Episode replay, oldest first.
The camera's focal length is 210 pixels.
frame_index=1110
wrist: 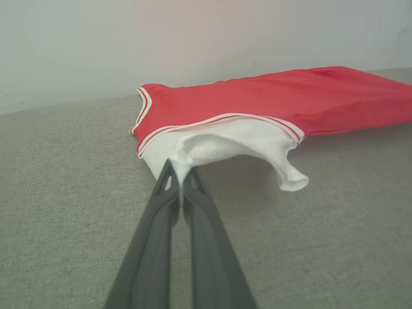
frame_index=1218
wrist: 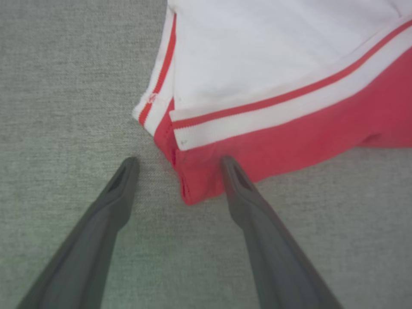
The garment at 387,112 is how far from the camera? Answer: Approx. 11.8 cm.
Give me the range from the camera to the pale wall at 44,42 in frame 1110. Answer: Approx. 40.8 cm.
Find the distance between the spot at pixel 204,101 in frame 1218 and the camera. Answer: Approx. 10.8 cm.
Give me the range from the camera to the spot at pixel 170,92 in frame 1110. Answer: Approx. 36.5 cm.
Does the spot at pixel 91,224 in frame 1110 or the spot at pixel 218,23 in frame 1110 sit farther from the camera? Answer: The spot at pixel 218,23 in frame 1110.
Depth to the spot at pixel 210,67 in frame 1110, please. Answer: Approx. 54.7 cm.
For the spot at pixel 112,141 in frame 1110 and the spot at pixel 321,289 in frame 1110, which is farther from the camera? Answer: The spot at pixel 112,141 in frame 1110.
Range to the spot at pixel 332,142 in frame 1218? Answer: Approx. 11.4 cm.
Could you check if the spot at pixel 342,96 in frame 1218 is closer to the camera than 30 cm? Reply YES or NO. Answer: YES.
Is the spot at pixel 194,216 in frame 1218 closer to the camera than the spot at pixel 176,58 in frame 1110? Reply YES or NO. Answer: YES.
